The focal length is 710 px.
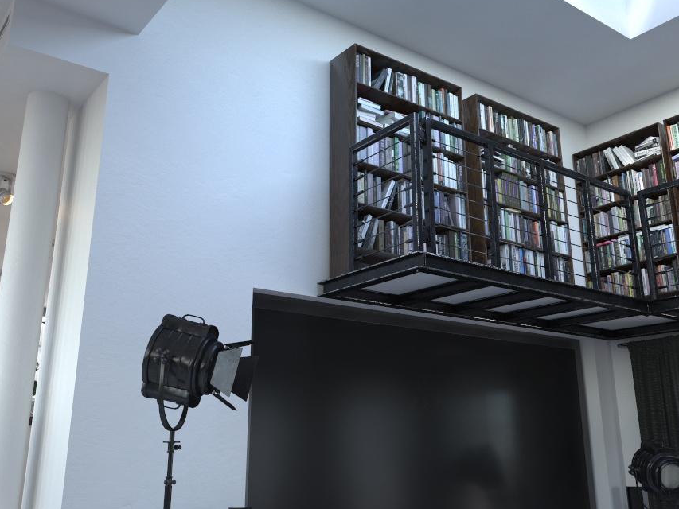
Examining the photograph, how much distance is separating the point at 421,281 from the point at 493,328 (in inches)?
55.8

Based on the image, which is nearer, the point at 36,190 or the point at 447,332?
the point at 36,190

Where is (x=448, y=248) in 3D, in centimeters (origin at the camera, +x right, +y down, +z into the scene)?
(76, -4, 493)

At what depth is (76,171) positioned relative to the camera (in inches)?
164

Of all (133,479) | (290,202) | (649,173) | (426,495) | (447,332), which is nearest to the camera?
(133,479)

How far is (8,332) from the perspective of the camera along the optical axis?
148 inches

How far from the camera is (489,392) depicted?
5.40 m

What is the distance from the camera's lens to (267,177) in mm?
4442

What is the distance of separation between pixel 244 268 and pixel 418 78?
81.1 inches

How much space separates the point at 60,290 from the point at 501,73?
12.8ft

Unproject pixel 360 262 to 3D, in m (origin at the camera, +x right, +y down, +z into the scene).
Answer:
(0.14, 0.05, 4.71)

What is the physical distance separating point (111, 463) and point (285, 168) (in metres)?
2.04

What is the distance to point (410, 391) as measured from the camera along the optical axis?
4928 mm

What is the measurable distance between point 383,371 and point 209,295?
1.42 m

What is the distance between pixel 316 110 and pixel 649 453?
3.38 m

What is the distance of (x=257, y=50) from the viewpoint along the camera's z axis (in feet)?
15.1

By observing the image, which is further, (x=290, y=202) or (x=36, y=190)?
(x=290, y=202)

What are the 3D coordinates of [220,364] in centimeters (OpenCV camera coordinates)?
(-51, 47, 305)

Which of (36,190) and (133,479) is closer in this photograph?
(133,479)

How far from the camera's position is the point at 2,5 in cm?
382

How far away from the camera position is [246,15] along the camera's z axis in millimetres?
4619

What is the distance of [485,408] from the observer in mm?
5338

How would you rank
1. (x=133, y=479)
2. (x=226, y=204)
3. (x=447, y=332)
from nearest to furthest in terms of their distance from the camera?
(x=133, y=479) → (x=226, y=204) → (x=447, y=332)
